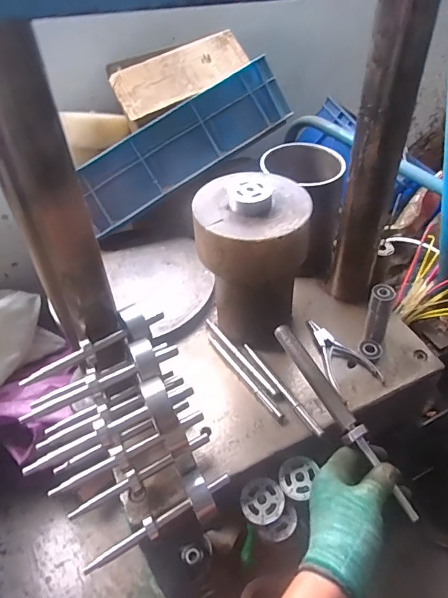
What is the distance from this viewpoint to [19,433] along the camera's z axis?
897 millimetres

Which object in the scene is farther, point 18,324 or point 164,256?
point 18,324

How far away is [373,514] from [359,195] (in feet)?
1.226

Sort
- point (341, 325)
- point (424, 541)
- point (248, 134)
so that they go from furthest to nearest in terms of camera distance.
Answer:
point (424, 541)
point (248, 134)
point (341, 325)

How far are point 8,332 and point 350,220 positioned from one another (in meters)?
0.685

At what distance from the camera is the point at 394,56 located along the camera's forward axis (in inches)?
17.82

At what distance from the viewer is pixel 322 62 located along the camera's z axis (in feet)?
3.584

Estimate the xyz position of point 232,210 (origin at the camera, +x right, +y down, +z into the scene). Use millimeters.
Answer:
(11, -109, 533)

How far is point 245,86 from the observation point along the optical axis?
73.8cm

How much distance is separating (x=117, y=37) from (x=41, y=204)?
2.150 feet

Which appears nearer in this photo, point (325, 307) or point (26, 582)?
point (325, 307)

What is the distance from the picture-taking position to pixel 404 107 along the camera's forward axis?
49.0 cm

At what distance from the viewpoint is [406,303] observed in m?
0.774

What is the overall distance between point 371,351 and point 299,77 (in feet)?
2.756

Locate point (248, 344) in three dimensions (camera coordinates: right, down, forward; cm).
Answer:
(3.6, 6.4, 64.9)

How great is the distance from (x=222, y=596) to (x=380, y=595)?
0.274m

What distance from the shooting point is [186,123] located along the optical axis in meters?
0.744

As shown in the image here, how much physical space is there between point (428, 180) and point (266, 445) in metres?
0.542

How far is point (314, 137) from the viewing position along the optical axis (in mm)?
953

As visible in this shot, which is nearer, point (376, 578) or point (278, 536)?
point (278, 536)

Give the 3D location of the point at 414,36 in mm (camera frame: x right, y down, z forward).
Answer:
(199, -273, 432)

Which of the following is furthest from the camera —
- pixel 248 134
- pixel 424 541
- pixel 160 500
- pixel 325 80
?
pixel 325 80

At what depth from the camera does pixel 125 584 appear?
0.868m
